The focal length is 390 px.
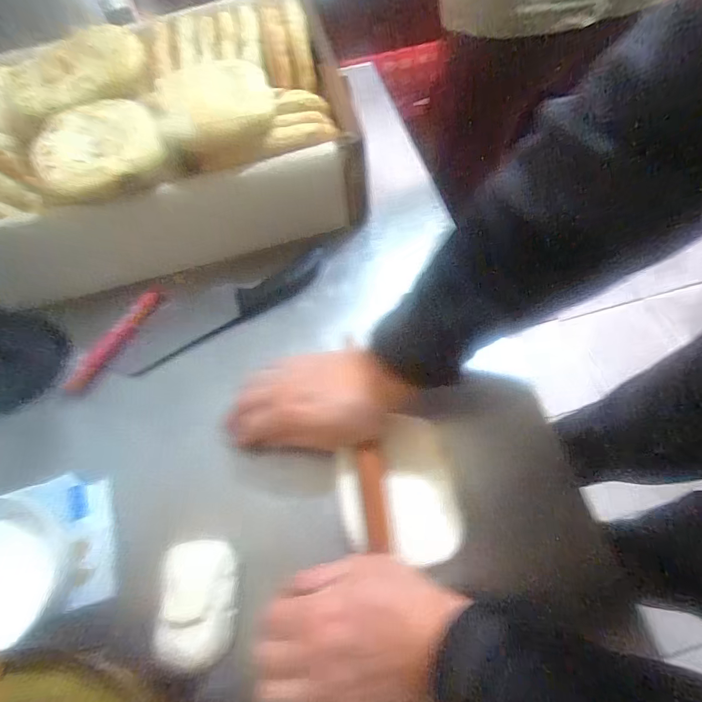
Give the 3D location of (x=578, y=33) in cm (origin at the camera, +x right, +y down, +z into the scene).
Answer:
(39.8, -55.4, 68.5)

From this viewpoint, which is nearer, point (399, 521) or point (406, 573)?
point (406, 573)

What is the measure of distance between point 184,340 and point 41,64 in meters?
0.35

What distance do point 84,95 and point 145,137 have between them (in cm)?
11.5

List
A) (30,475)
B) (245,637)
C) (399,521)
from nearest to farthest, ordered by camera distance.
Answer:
1. (245,637)
2. (399,521)
3. (30,475)

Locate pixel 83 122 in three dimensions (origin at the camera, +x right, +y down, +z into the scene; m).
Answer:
(-0.273, -0.234, 0.401)

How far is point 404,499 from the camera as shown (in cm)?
35.4

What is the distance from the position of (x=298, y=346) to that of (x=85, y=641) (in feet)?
1.03

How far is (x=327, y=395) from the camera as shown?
0.32 metres

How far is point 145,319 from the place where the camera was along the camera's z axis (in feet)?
1.46

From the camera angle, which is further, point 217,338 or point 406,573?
point 217,338

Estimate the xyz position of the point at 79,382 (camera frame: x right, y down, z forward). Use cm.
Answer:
(-29.1, 3.4, 42.1)

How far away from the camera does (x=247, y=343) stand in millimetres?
447

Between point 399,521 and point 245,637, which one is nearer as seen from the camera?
point 245,637

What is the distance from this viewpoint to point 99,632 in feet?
1.00

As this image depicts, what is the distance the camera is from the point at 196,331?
0.44m

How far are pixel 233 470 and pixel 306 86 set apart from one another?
18.45 inches

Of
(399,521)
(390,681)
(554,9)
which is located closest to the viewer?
(390,681)

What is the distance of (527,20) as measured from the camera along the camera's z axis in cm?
67.2

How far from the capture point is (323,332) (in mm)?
474

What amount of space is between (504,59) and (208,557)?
903 millimetres

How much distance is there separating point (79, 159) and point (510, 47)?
0.74m

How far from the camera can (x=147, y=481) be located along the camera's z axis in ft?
1.24
